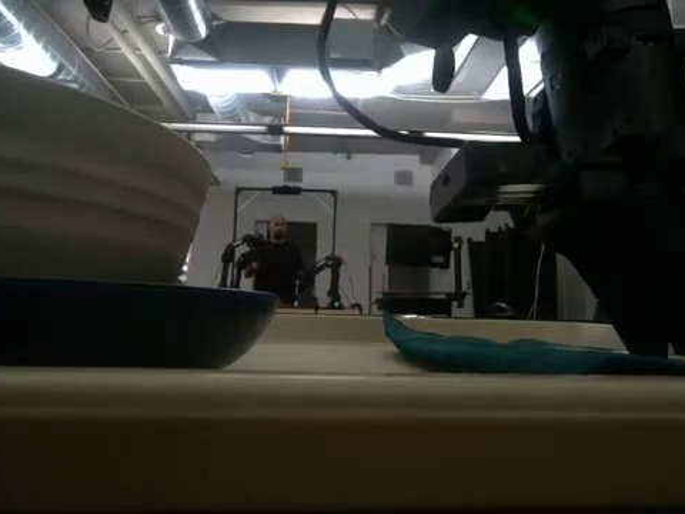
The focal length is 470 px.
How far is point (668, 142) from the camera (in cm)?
20.9
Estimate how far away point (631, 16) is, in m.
0.20
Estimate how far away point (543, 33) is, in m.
0.24
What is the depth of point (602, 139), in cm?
20.2
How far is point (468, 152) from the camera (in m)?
0.18
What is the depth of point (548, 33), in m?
0.23
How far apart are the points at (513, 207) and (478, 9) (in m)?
0.12
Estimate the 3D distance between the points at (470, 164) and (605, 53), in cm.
8.8
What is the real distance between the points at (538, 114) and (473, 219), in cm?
7.3
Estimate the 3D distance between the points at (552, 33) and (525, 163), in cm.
9.4
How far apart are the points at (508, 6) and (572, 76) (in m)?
0.05
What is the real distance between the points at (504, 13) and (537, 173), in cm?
7.9
